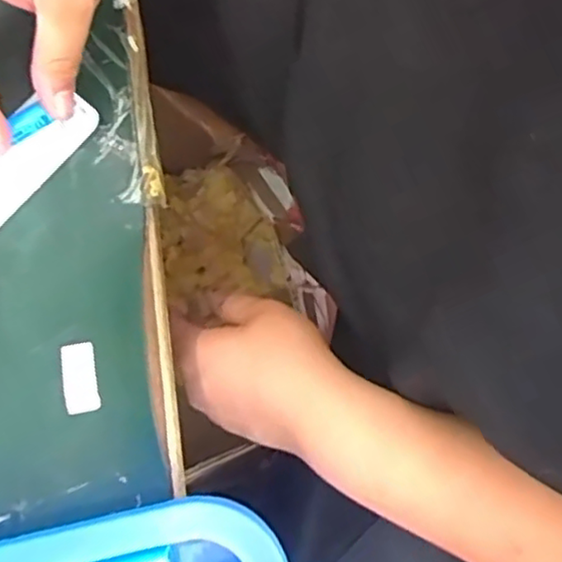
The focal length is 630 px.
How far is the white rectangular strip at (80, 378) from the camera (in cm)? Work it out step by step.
Opposite edges: (74, 343), (84, 414)
Physical size ≈ 3.8 cm
Size in pixels = sqrt((84 - 74)^2 + (414 - 343)^2) = 72 px
Depth = focal length * physical size / size in pixels = 630 * 3.8 / 72 = 33.2 cm
